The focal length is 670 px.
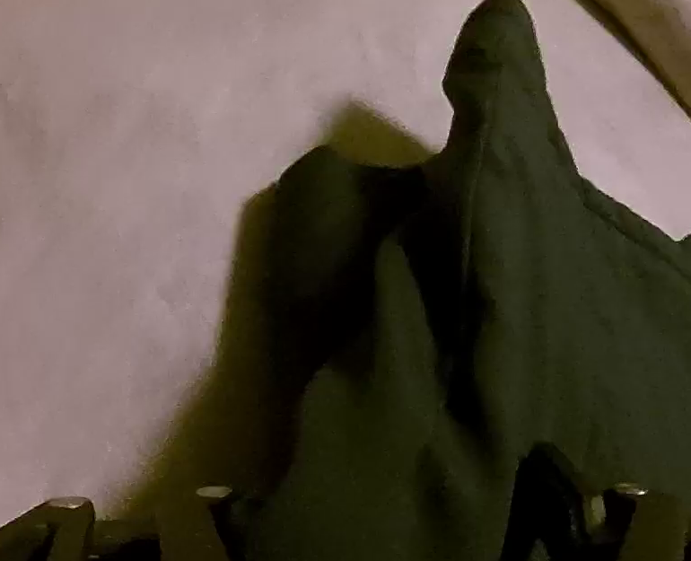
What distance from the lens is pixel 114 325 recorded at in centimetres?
18.3

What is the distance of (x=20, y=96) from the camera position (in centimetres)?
19.4

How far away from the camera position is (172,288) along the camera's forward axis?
0.199 meters

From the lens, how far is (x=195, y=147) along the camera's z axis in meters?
0.228

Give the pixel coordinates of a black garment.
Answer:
(509, 335)

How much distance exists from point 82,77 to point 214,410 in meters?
0.123

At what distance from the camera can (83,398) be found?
16.8 centimetres

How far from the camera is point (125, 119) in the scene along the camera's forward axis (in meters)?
0.216

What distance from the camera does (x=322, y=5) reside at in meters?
0.312

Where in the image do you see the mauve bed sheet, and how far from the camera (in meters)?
(14,65), 0.197 meters

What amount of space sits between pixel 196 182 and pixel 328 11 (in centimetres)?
14.0

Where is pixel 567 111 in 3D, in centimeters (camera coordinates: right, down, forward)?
(14.4, -11.2, 41.1)

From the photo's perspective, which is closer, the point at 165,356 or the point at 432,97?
the point at 165,356

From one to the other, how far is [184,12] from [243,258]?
114mm

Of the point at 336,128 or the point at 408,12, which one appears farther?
the point at 408,12

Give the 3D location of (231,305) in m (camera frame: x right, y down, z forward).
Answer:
(-0.036, 0.008, 0.209)

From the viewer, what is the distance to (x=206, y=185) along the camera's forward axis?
0.225m

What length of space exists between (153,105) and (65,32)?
0.045 m

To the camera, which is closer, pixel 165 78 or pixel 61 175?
pixel 61 175
